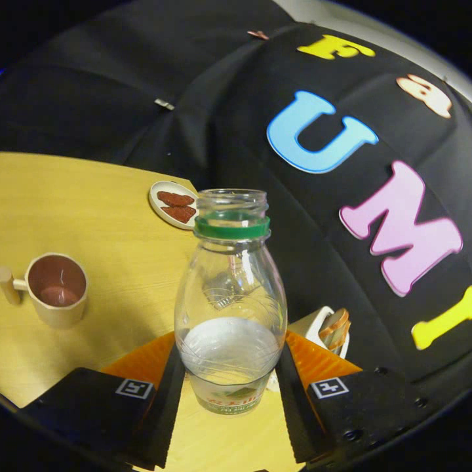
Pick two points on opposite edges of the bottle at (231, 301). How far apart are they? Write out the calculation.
Actual size ~ 5.2 cm
Opposite edges: (176, 301), (285, 301)
Size in pixels = 285 - 176 = 109 px
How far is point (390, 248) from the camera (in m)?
0.490
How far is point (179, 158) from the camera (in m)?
0.909
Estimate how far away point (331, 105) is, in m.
0.511
